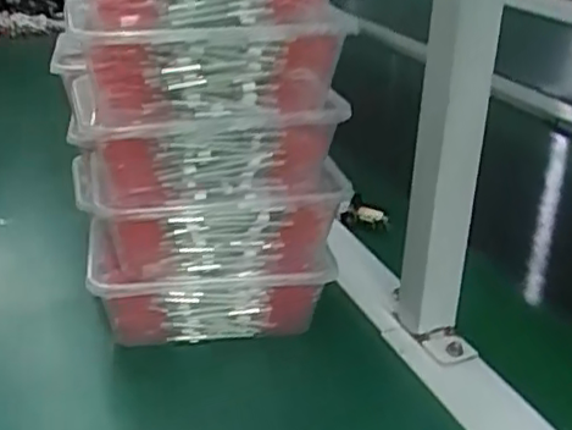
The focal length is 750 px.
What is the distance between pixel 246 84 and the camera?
0.441m

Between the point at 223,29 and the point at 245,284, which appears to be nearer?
the point at 223,29

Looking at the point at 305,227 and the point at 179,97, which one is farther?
the point at 305,227

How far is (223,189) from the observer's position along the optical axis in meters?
0.474

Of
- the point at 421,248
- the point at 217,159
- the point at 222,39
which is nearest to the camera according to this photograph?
the point at 222,39

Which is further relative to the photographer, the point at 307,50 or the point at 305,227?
the point at 305,227

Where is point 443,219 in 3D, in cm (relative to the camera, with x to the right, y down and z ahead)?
(10.3, 0.3, 49.8)

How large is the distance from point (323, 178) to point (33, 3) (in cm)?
105.3

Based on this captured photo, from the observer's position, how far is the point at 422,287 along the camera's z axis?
0.518 m

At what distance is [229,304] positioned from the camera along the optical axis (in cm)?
50.1

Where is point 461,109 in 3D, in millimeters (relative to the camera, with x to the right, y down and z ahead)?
(107, -65, 466)

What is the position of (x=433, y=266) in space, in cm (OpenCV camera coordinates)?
(9.9, 3.5, 51.1)

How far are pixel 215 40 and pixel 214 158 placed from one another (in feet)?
0.250

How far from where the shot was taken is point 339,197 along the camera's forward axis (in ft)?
1.622

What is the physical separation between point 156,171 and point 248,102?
0.240ft

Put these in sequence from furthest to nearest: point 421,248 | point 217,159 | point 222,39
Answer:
1. point 421,248
2. point 217,159
3. point 222,39

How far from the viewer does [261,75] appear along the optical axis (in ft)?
1.450

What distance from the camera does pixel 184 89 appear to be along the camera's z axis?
431mm

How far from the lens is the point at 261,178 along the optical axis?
1.578 feet

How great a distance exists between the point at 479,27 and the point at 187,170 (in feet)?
0.633

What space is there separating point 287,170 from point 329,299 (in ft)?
0.324

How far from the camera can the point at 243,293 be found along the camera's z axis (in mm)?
498

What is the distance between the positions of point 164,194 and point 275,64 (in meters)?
0.111
